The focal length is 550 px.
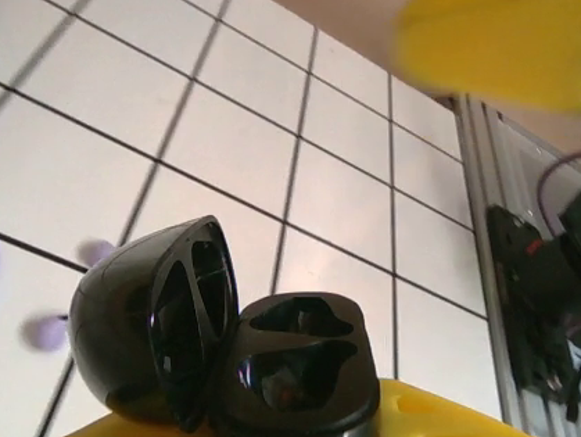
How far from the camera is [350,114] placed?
0.532m

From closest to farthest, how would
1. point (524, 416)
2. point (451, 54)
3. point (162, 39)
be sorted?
point (451, 54) → point (524, 416) → point (162, 39)

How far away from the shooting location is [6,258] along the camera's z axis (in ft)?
0.924

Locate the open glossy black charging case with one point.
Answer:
[298, 411]

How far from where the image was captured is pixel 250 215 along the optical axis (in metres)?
0.388

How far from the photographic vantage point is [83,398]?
26.4 centimetres

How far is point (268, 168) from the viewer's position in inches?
16.76

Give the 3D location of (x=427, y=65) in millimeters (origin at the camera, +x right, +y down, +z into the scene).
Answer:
(25, -28, 99)

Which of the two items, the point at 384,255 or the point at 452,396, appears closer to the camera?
the point at 452,396

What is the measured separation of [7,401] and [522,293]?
0.413m

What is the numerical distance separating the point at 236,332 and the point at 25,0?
397 millimetres

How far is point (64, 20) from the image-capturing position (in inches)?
15.77

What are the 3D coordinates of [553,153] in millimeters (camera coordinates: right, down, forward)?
(362, -90, 745)

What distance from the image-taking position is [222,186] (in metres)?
0.389

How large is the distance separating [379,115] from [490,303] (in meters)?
0.215

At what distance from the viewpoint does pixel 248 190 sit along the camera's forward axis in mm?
402

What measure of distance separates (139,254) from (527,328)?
0.463 m

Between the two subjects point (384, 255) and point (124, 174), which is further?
point (384, 255)
